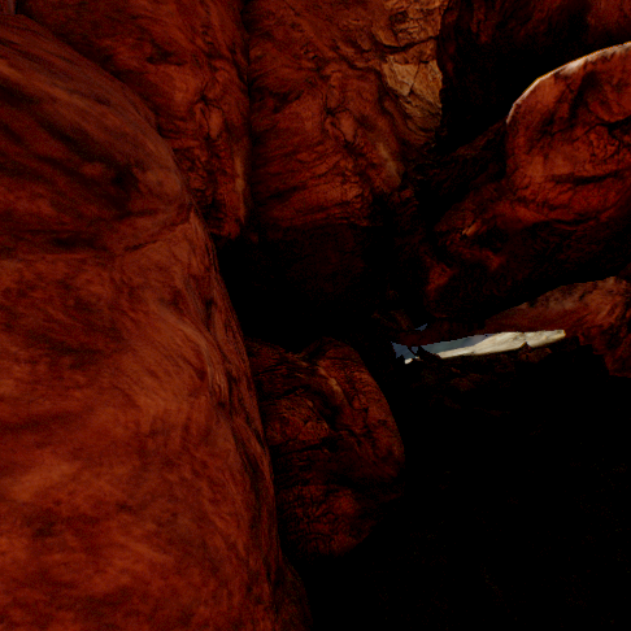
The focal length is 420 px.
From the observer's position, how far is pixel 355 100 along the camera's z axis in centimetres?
1681

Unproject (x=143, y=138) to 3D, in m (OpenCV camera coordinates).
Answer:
(-4.47, -4.55, 11.06)

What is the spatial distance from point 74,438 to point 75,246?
13.0 ft

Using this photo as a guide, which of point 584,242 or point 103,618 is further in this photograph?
point 584,242

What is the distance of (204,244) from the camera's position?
1158 centimetres

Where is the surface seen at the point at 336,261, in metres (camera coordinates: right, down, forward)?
(0.88, -2.19, 17.56)

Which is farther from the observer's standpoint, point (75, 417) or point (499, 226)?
point (499, 226)

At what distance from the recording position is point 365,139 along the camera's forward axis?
16.9m

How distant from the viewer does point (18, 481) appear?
5.87m

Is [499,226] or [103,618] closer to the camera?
[103,618]

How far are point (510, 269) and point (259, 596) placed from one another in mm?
11230

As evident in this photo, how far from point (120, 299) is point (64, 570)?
4813 mm

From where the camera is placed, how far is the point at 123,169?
9.94m

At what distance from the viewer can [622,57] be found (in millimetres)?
8964

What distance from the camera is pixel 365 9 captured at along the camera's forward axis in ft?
58.8

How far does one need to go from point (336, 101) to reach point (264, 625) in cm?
1672

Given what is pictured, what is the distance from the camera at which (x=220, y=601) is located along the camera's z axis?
21.8ft

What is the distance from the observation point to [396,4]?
18.6 metres

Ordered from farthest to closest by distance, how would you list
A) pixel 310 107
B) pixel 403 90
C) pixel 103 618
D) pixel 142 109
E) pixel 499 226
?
1. pixel 403 90
2. pixel 310 107
3. pixel 142 109
4. pixel 499 226
5. pixel 103 618

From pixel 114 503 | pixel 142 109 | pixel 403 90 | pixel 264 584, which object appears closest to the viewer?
pixel 114 503

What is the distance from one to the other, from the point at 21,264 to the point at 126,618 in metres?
6.09

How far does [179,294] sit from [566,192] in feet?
31.7

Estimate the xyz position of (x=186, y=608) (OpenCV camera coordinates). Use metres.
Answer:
(-1.99, 4.51, 6.05)
